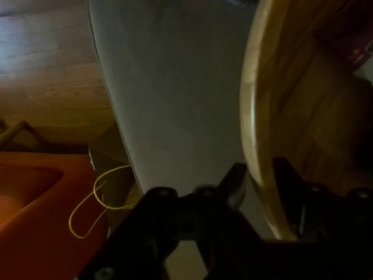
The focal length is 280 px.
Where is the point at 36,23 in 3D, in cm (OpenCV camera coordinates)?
(-47.6, -37.2, 95.4)

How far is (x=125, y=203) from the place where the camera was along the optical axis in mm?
672

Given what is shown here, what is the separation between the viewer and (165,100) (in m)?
0.38

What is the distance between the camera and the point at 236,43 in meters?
0.31

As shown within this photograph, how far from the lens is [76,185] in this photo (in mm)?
686

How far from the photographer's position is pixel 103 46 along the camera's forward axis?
401 mm

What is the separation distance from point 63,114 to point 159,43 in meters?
0.87

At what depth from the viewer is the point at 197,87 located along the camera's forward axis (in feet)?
1.14

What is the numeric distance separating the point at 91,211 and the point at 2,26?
2.490 feet

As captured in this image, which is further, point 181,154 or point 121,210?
point 121,210

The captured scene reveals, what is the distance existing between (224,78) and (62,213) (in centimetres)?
49.2

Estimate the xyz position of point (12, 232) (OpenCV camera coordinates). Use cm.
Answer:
(-32.8, 17.5, 56.8)

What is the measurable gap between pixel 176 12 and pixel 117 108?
6.65 inches

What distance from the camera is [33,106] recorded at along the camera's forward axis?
1.16m

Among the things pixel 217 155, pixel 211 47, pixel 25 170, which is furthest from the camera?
pixel 25 170

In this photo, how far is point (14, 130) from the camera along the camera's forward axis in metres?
1.19

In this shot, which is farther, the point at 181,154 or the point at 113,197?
the point at 113,197
